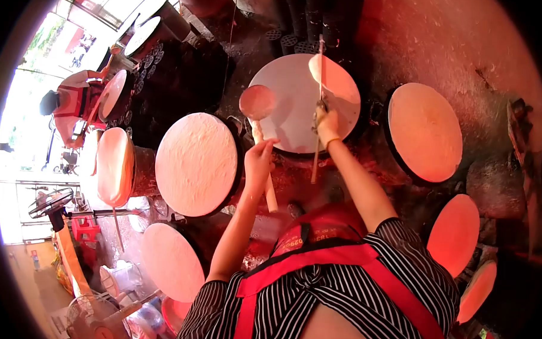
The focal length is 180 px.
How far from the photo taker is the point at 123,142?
0.656 meters

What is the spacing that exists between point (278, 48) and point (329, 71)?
636 millimetres

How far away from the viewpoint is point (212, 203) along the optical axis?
1.956 ft

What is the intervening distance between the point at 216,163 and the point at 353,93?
51.5 cm

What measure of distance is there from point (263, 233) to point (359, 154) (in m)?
0.939

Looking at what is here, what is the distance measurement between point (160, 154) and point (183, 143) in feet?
0.452

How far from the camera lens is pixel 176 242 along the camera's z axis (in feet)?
2.015

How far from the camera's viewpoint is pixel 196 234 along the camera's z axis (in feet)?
2.291

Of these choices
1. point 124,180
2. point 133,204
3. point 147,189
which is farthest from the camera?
point 133,204

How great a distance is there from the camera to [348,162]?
1.301 feet

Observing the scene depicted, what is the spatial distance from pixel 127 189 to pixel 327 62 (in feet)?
3.247

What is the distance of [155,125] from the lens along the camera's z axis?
109.1 cm

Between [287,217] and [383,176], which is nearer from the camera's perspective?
[383,176]

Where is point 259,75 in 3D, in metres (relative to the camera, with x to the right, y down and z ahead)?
(-0.043, -0.332, 0.593)

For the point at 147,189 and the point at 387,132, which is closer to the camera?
the point at 387,132

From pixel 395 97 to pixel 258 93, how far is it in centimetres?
47.9

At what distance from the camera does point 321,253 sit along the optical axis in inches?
10.34

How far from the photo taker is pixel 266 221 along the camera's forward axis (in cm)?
140.0

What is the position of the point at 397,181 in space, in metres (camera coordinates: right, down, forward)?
(0.548, 0.048, 0.667)

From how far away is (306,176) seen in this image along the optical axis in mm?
1388

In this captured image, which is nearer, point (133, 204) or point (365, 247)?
point (365, 247)

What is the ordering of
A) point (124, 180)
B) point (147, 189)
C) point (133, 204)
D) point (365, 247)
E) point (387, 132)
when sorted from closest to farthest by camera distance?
1. point (365, 247)
2. point (387, 132)
3. point (124, 180)
4. point (147, 189)
5. point (133, 204)

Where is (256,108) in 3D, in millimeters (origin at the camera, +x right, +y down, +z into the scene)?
(-41, -171, 495)
